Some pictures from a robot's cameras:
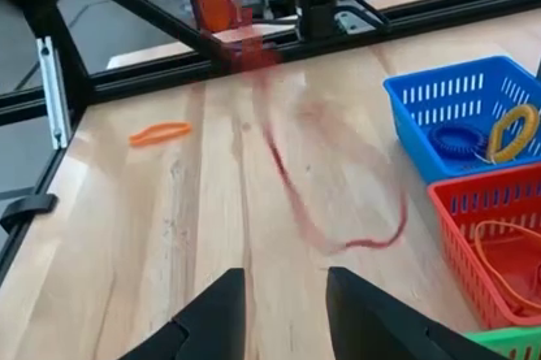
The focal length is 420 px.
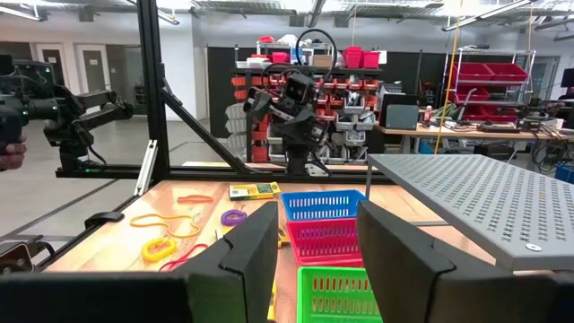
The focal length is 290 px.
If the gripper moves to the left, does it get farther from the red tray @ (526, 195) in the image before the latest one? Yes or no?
yes
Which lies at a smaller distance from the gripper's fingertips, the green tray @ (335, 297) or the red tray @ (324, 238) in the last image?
green tray
